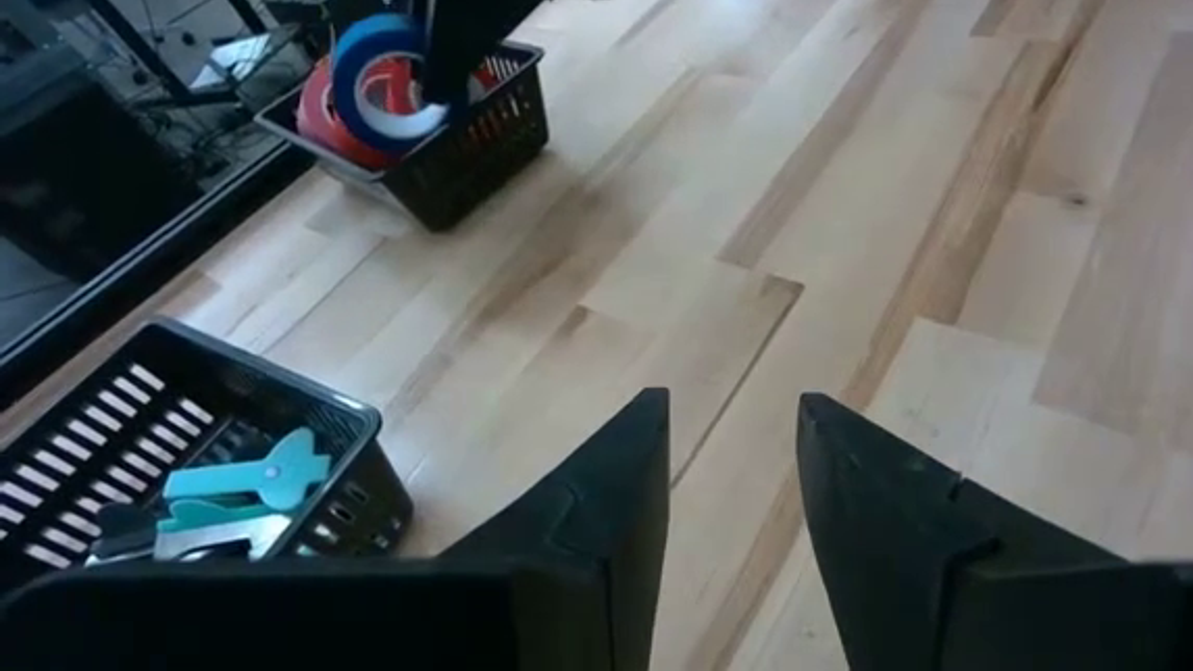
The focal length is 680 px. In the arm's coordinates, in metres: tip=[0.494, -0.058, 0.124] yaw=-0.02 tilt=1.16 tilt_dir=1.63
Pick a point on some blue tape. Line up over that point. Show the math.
Blue tape: pixel (384, 76)
Where the gripper would land: (781, 648)
Offset right in the picture ≈ -0.182 m
Offset up in the picture ≈ 0.289 m
Picture right, in the arm's axes = (cos(yaw), sin(yaw)) = (cos(-0.02), sin(-0.02)) = (1.000, -0.020)
Picture up, in the arm's axes = (-sin(yaw), cos(yaw)) = (0.020, 1.000)
Move = offset right * picture right + offset up * picture up = -0.182 * (1.000, -0.020) + 0.289 * (0.020, 1.000) = (-0.176, 0.293) m
Target = tip + move = (0.494, -0.058) + (-0.176, 0.293) = (0.318, 0.235) m
Length of the move = sqrt((-0.176)^2 + 0.293^2) = 0.342 m
Already lined up (within 0.02 m)? 0.342 >= 0.02, so no
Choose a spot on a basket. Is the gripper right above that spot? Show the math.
Basket: pixel (469, 146)
Where the gripper would land: (781, 648)
Offset right in the picture ≈ -0.129 m
Offset up in the picture ≈ 0.237 m
Picture right, in the arm's axes = (cos(yaw), sin(yaw)) = (cos(-0.02), sin(-0.02)) = (1.000, -0.020)
Picture up, in the arm's axes = (-sin(yaw), cos(yaw)) = (0.020, 1.000)
Move = offset right * picture right + offset up * picture up = -0.129 * (1.000, -0.020) + 0.237 * (0.020, 1.000) = (-0.124, 0.240) m
Target = tip + move = (0.494, -0.058) + (-0.124, 0.240) = (0.370, 0.182) m
Length of the move = sqrt((-0.124)^2 + 0.240^2) = 0.270 m
Lined up (within 0.02 m)? 0.270 >= 0.02, so no
